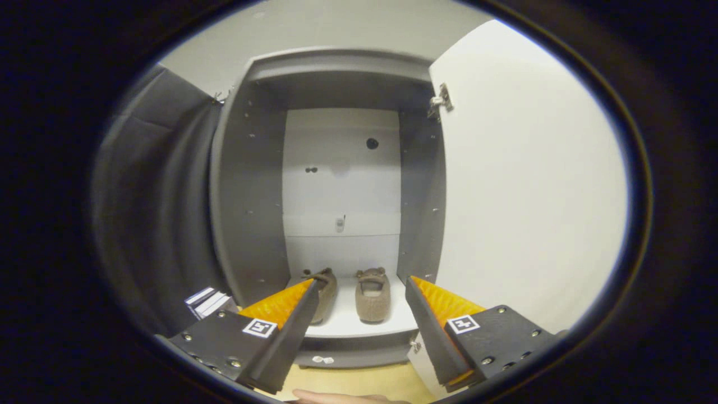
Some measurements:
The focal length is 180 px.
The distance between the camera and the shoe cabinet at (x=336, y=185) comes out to 56.5 centimetres.
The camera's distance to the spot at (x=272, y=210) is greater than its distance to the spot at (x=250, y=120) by 18.0 centimetres.
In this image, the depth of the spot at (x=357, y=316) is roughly 36.4 centimetres.
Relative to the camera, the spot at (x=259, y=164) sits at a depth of 35.2 centimetres.
